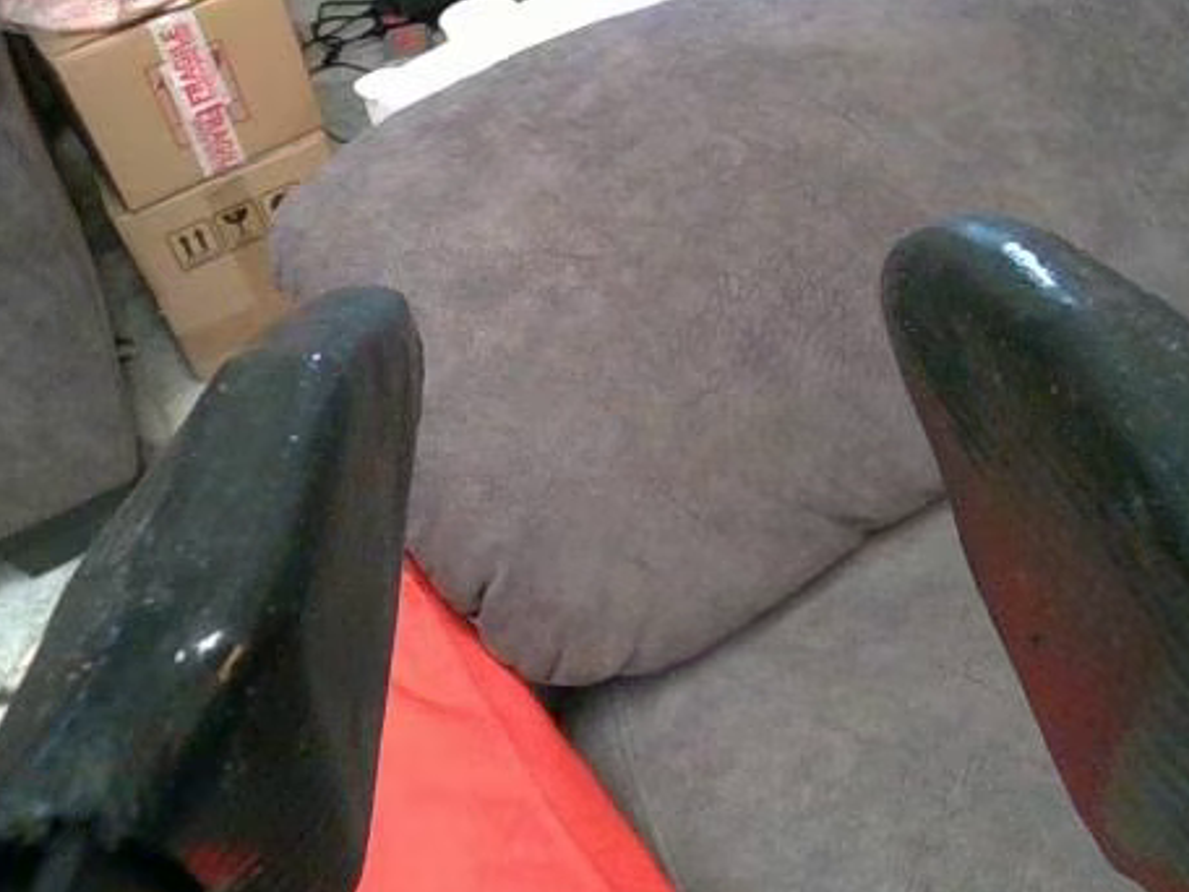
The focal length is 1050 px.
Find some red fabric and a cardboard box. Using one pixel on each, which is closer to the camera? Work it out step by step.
Red fabric: at (501, 835), depth ≈ 34.4 cm
Cardboard box: at (189, 92), depth ≈ 100.5 cm
Depths: 34.4 < 100.5
Answer: red fabric
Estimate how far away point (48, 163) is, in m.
0.85
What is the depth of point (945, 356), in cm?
9.1
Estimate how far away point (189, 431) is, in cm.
6.9
